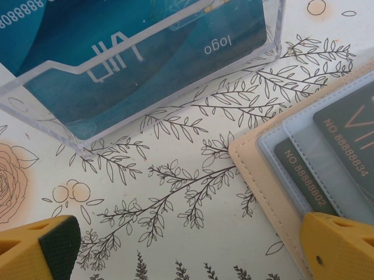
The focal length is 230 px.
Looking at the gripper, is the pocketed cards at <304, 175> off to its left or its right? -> Right, I think.
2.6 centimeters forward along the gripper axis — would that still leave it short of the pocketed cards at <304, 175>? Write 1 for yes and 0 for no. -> 0
